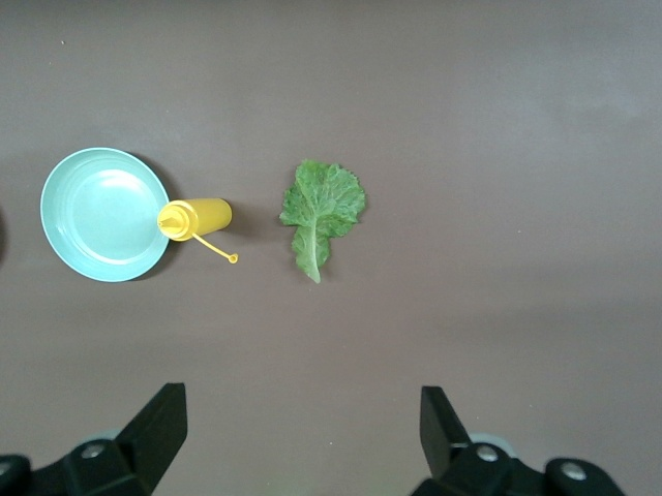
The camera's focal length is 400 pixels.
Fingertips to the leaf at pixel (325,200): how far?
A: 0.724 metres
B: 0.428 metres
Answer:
B
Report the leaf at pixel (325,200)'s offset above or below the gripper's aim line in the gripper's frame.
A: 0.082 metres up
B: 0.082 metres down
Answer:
A
